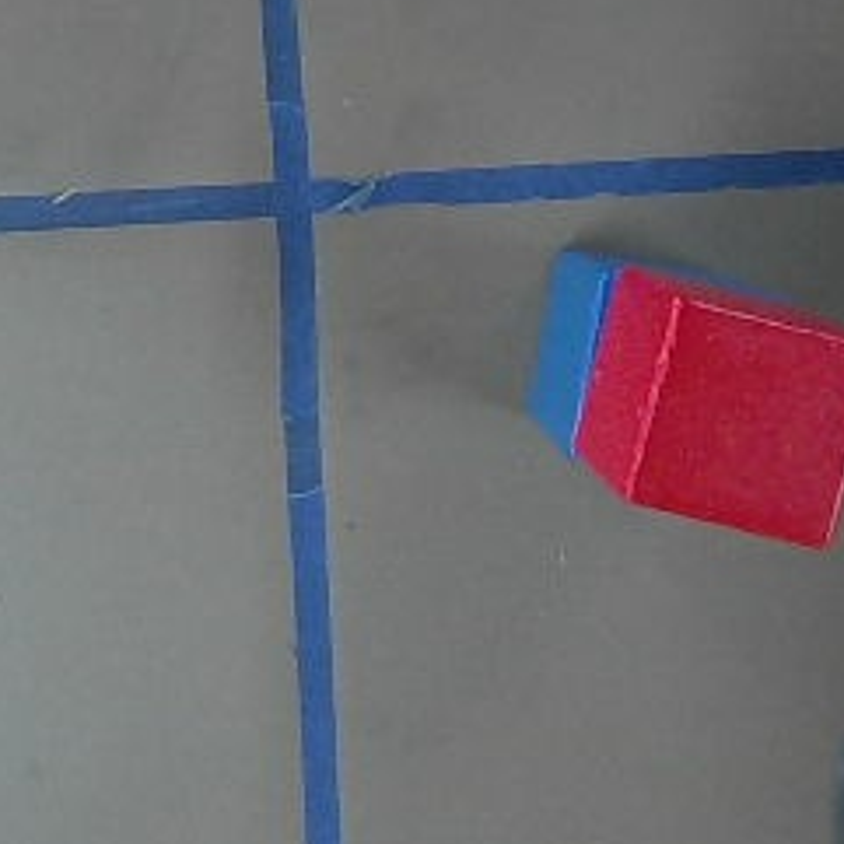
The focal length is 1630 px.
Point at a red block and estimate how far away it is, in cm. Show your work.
Location: (730, 404)
Endpoints: (698, 515), (755, 298)
Size in pixels = sqrt((755 - 698)^2 + (515 - 298)^2) = 224 px
Real size: about 5.0 cm
Depth = focal length * real size / size in pixels = 1630 * 5.0 / 224 = 36.4 cm
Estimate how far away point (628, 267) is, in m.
0.427
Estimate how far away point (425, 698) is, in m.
0.464
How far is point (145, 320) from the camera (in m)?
0.454
